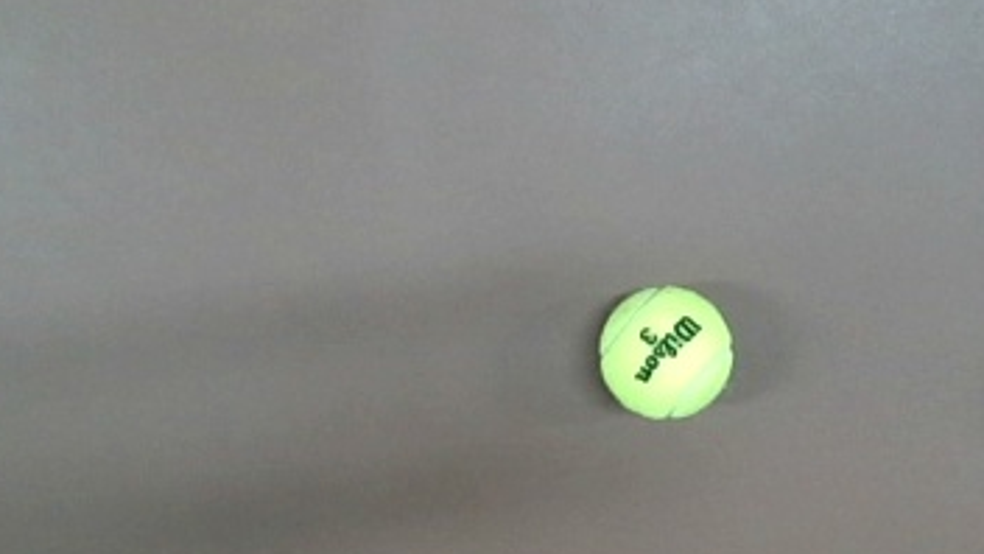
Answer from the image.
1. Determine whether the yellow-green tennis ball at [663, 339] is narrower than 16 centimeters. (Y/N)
Y.
